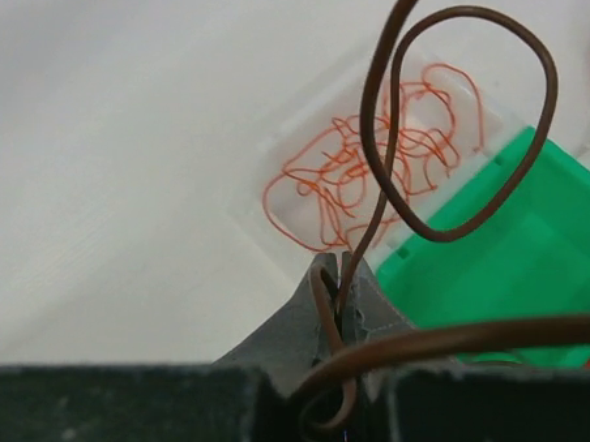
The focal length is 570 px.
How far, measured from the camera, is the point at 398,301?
38.1 centimetres

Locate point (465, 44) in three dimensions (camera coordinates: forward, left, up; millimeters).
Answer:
(484, -152, 157)

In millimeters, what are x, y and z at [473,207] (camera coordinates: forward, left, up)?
(353, -114, 8)

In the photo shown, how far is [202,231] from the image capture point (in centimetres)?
45.4

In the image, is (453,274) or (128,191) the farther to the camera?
(128,191)

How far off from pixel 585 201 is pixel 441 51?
0.662 ft

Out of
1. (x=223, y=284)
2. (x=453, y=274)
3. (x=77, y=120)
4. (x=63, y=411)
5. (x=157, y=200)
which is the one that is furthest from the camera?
(x=77, y=120)

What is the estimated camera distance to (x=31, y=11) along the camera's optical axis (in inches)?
22.66

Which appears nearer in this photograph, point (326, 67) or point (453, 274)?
point (453, 274)

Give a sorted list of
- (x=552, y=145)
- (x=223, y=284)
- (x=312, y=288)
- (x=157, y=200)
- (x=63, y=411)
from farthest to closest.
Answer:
1. (x=157, y=200)
2. (x=223, y=284)
3. (x=552, y=145)
4. (x=312, y=288)
5. (x=63, y=411)

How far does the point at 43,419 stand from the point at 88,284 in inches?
17.49

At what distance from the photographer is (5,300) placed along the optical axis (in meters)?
0.459

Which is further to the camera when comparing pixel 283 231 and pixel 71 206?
pixel 71 206

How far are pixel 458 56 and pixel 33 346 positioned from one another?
1.362 feet

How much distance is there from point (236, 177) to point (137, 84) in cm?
14.1

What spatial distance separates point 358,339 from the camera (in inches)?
3.54

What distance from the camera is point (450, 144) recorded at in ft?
1.416

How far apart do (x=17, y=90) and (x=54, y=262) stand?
7.21 inches

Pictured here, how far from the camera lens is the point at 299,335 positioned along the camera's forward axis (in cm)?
9.0

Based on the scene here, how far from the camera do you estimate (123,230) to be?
46.6cm

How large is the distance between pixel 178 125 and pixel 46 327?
0.192 metres

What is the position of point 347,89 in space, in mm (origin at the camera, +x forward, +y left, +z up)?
(481, -46, 114)

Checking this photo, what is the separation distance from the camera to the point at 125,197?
477mm
